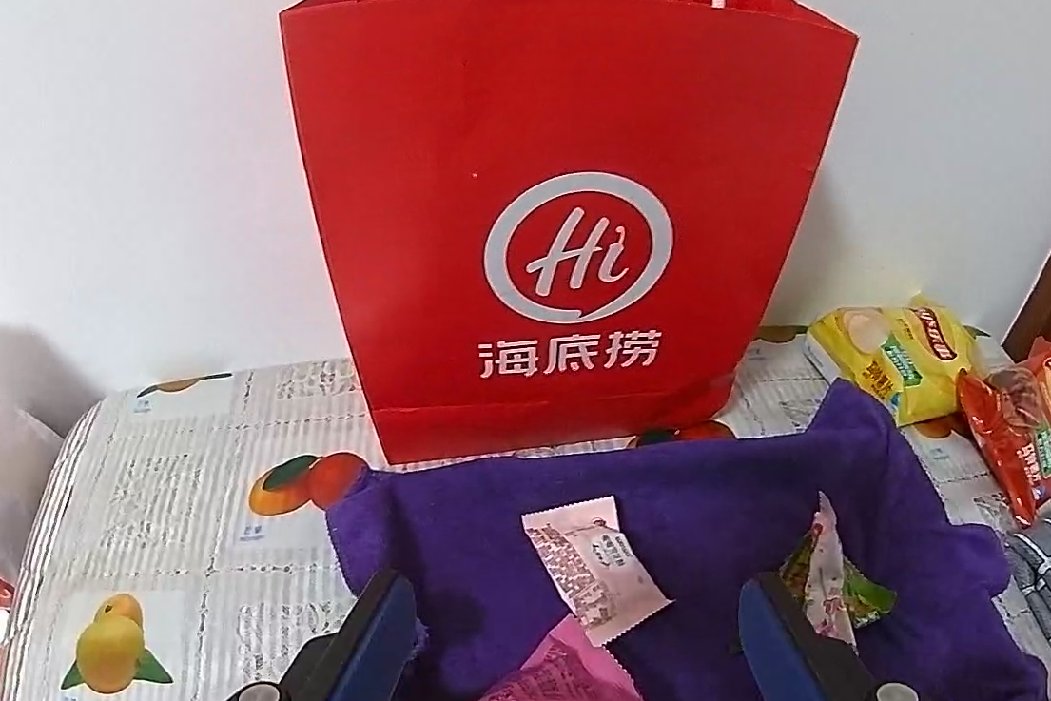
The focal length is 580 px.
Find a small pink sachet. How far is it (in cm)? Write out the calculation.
Location: (593, 565)
Endpoints: (555, 585), (629, 544)
Size in pixels = √((629 - 555)² + (585 - 544)²) = 85 px
Real size ≈ 4.4 cm
Depth = focal length · real size / size in pixels = 580 · 4.4 / 85 = 30.0 cm
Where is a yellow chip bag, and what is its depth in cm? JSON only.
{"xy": [897, 360], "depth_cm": 38.0}
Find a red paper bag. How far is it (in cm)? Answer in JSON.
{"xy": [569, 199], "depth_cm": 22.8}
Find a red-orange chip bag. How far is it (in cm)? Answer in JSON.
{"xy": [1035, 427], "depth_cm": 34.6}
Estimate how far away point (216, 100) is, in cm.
25.4
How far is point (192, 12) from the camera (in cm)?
20.8
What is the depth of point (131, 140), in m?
0.251
